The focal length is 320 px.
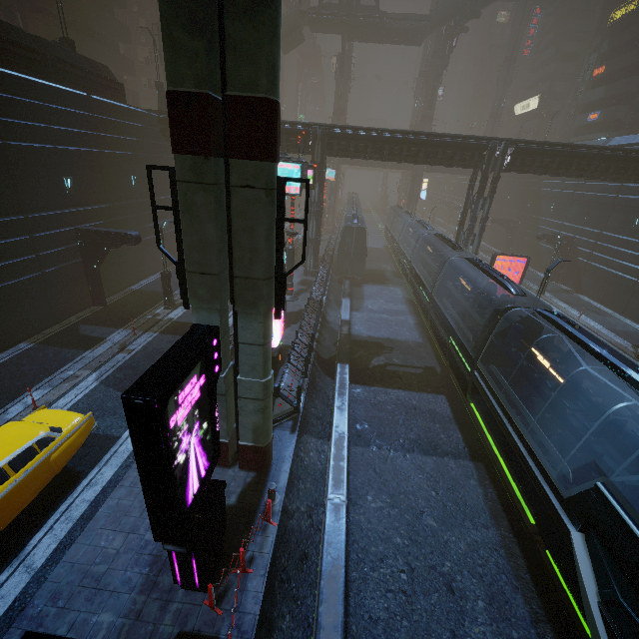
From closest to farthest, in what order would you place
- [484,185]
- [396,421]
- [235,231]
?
1. [235,231]
2. [396,421]
3. [484,185]

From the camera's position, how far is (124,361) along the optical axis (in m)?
15.3

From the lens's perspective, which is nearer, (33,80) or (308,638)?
(308,638)

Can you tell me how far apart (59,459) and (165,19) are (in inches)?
425

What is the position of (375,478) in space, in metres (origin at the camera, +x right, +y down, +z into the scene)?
(2.09, 5.90, 11.83)

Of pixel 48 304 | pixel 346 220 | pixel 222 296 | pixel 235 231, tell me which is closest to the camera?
pixel 235 231

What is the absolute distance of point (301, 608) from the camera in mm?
8031

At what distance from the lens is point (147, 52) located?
41625 millimetres

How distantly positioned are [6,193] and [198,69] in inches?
594

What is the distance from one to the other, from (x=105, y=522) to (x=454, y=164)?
28762 mm

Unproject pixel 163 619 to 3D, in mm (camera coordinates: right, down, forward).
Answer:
(-3387, 6504, 6926)

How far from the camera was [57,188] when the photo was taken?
17328mm

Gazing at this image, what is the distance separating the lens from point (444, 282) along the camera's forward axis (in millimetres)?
20375

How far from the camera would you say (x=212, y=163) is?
21.9ft

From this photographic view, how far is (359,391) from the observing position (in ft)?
53.9

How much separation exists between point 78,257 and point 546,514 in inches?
968

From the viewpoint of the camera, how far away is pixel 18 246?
50.5 feet

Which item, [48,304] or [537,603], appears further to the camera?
[48,304]

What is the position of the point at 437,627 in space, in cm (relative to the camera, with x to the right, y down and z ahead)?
(298, 775, 804)

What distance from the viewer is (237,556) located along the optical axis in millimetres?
8141

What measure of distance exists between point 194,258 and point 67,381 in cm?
1075

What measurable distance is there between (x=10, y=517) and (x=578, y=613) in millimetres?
14537

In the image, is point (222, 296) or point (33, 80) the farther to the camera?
point (33, 80)
